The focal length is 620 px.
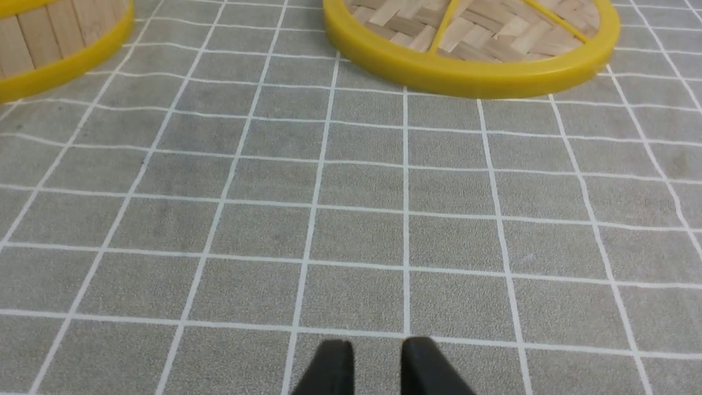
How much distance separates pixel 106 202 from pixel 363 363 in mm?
164

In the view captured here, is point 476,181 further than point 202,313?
Yes

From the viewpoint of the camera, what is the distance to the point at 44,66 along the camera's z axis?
40.2cm

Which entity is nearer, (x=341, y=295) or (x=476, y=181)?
(x=341, y=295)

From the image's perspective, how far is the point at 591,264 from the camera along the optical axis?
0.996 ft

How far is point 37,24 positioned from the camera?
386 mm

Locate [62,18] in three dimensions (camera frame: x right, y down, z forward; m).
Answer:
(-0.181, -0.112, 0.398)

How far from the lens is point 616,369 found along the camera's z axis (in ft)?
0.848

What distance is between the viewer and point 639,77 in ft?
1.465

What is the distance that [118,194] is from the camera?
13.05 inches

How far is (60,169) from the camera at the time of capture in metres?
0.347

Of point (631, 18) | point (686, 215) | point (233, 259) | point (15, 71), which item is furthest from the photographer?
point (631, 18)

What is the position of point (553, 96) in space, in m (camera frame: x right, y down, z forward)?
(0.136, -0.068, 0.423)

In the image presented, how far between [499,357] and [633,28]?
357 millimetres

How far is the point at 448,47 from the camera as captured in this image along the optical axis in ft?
1.403

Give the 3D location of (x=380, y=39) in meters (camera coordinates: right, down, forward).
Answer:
(0.021, -0.109, 0.438)

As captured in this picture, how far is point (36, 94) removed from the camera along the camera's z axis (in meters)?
0.404

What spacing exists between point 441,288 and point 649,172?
0.159 m

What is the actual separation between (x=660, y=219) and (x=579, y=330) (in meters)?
0.097

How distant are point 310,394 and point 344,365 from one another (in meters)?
0.012

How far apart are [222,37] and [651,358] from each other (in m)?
0.360

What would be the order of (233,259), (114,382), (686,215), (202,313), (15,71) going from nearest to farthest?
(114,382) < (202,313) < (233,259) < (686,215) < (15,71)
